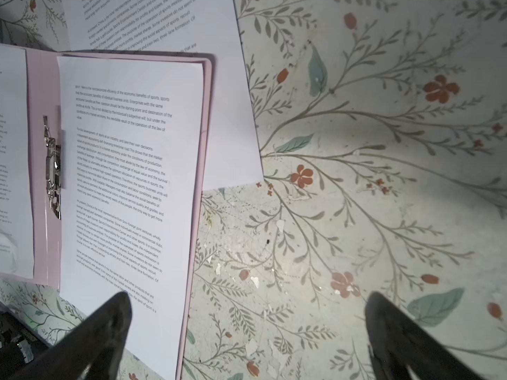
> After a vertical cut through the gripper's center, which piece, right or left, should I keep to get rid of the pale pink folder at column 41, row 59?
Right.
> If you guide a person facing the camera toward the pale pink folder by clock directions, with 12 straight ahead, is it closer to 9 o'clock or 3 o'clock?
3 o'clock.
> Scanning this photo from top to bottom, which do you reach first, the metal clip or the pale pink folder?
The pale pink folder.
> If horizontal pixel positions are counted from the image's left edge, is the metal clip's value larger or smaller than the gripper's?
Smaller.
